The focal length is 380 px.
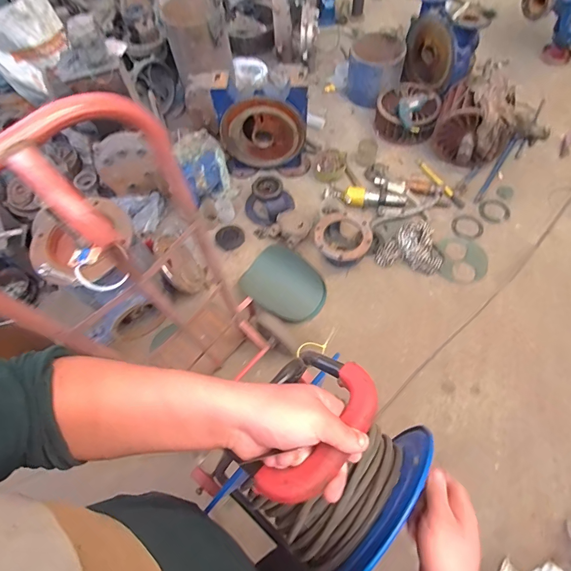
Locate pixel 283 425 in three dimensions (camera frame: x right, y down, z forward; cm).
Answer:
(-0.2, 12.1, 33.1)

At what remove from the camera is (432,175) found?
1.943m

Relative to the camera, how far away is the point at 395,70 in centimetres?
206.0

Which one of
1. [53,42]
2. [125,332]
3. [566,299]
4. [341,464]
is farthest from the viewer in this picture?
[53,42]

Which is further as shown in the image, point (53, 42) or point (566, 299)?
point (53, 42)

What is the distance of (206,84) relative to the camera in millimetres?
1934

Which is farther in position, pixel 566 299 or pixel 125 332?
pixel 566 299

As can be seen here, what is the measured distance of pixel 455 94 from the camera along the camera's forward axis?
1.879 meters

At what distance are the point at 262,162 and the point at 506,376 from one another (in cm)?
149.0

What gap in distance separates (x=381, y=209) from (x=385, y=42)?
3.427 ft

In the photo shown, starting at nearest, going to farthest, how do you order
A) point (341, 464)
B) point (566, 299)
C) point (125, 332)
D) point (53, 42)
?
1. point (341, 464)
2. point (125, 332)
3. point (566, 299)
4. point (53, 42)

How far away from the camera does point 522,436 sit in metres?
1.411

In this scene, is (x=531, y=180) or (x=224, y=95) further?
(x=531, y=180)

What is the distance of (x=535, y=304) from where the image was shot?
159.5 centimetres

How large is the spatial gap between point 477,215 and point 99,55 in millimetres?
1770

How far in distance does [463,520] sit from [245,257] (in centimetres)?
147.4

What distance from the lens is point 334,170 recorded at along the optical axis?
1.971 m

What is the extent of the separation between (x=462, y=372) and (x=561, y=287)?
571mm

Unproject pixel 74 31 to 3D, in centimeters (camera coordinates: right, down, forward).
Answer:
(-79.2, -95.6, 143.4)

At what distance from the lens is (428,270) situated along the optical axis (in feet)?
5.507

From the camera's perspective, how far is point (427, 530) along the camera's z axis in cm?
43.4

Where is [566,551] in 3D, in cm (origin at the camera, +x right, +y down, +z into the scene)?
(87.0, 82.3, 117.8)

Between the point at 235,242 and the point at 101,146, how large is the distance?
719 mm
